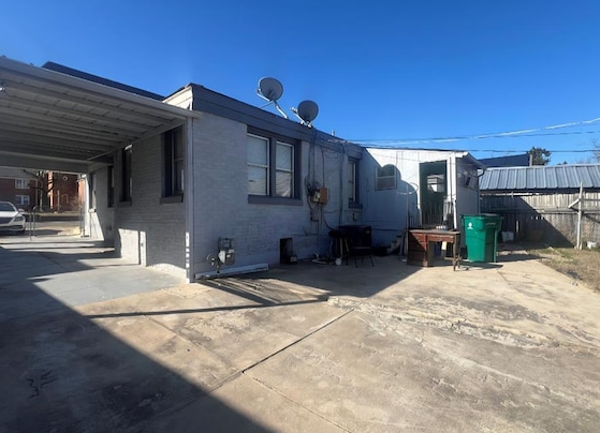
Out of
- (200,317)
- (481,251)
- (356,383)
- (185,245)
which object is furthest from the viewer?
(481,251)

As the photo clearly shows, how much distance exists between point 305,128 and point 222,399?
310 inches

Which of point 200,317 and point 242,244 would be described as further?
point 242,244

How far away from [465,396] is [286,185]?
711 centimetres

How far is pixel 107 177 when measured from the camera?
1223 cm

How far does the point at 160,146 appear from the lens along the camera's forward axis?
7707 millimetres

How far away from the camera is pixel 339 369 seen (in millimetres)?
3237

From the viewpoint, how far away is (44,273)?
7197 mm

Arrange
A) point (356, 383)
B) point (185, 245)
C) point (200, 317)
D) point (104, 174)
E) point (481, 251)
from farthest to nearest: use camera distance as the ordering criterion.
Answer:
point (104, 174)
point (481, 251)
point (185, 245)
point (200, 317)
point (356, 383)

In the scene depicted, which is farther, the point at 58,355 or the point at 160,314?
the point at 160,314

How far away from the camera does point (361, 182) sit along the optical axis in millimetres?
12008

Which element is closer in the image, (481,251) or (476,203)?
(481,251)

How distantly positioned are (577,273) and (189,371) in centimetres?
887

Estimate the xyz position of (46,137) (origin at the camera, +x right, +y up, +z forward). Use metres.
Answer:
(-6.52, 2.04, 8.24)

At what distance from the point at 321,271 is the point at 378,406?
16.9ft

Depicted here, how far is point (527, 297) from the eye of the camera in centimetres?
554

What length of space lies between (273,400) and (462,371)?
1.91 m

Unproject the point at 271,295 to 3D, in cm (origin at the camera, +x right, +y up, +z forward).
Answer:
(-52, -141, 574)

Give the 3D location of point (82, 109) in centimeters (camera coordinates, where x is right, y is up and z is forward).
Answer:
(-411, 202, 602)

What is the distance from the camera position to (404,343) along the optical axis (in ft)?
12.6

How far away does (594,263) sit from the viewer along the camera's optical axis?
9.01 meters

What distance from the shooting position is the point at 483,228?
8.97m

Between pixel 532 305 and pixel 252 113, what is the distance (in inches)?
269
